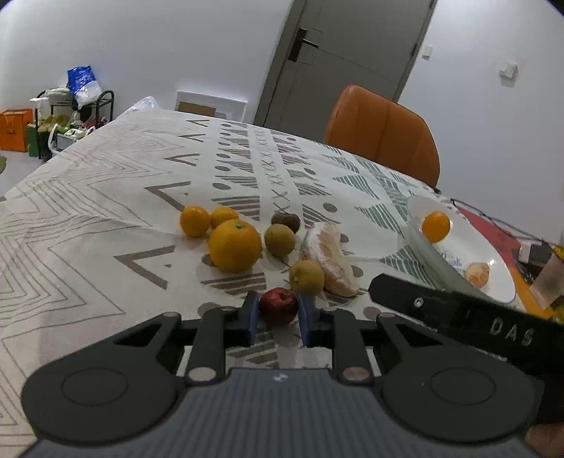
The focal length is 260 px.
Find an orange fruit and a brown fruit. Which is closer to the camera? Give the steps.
Orange fruit: pixel (233, 243), depth ≈ 17.4 cm
Brown fruit: pixel (290, 220), depth ≈ 23.1 cm
Comparison: 17.4 < 23.1
Closer to the camera: orange fruit
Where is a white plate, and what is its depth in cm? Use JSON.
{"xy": [465, 247], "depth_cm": 33.9}
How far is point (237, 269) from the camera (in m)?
0.18
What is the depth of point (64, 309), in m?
0.11
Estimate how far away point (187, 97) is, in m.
1.40
